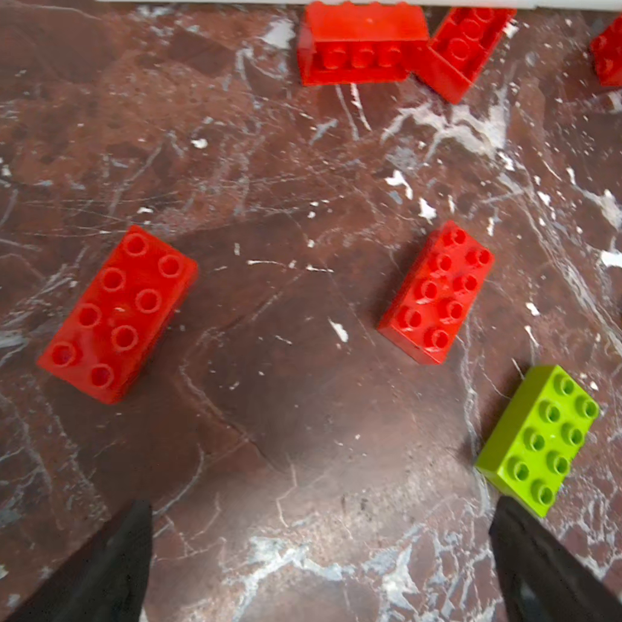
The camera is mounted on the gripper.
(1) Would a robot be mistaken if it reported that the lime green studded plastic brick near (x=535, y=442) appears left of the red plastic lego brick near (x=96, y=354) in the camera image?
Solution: Yes
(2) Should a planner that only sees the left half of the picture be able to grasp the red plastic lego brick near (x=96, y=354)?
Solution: Yes
